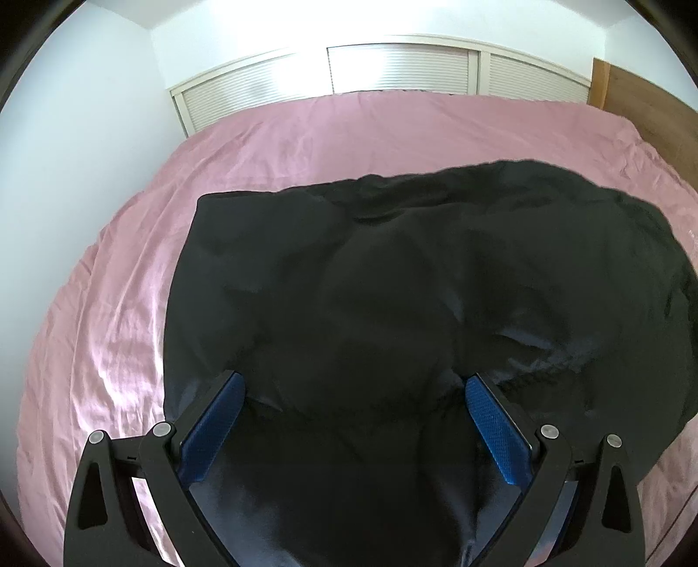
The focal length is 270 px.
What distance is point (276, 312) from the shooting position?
0.14 m

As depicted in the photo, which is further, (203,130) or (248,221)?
(203,130)

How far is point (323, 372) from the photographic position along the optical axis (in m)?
0.12

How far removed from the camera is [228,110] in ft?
3.16

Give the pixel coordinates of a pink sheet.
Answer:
(109,305)

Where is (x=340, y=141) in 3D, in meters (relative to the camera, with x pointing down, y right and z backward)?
(-0.356, -0.029, -0.541)

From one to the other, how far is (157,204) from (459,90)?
1.32 meters

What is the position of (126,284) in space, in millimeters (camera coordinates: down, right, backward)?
(-18, -331, -287)

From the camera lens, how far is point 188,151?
2.126 ft

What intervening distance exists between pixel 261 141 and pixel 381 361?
69.2 cm

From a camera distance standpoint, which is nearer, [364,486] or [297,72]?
[364,486]

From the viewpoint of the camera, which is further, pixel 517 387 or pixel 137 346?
pixel 137 346

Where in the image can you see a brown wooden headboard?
[646,100]

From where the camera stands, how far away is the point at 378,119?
61.7 centimetres

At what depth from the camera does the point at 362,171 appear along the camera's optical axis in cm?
45.1

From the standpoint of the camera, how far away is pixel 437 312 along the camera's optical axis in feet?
0.43

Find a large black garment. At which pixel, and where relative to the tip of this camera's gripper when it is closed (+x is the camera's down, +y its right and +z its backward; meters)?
[393,305], offset (-0.030, 0.020, -0.003)

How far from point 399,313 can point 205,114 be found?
1.43m

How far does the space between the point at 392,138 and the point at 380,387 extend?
1.912ft

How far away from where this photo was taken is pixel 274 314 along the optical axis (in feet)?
0.46
